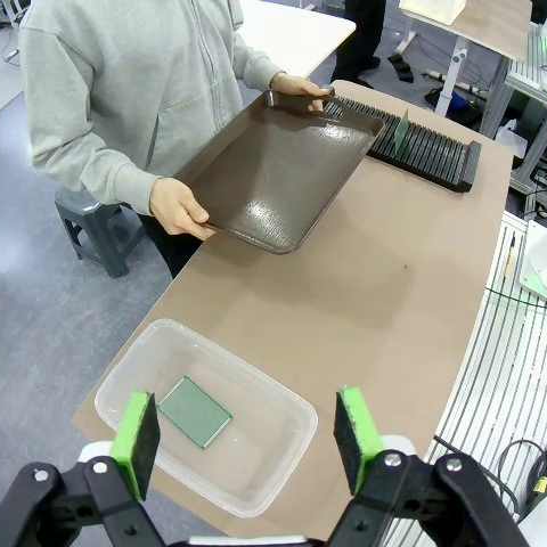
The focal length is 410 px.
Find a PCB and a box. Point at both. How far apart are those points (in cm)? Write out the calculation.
PCB: pixel (195, 411), depth ~ 70.4 cm
Box: pixel (275, 450), depth ~ 66.6 cm
Gap in the image plane ~ 15.2 cm
Depth gap = 70.4 - 66.6 = 3.8 cm
Straight-line distance = sqrt(gap in the image plane**2 + depth gap**2) = sqrt(15.2**2 + 3.8**2) = 15.7 cm
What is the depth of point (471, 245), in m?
0.850
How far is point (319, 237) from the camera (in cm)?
87.9
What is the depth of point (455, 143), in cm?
98.5
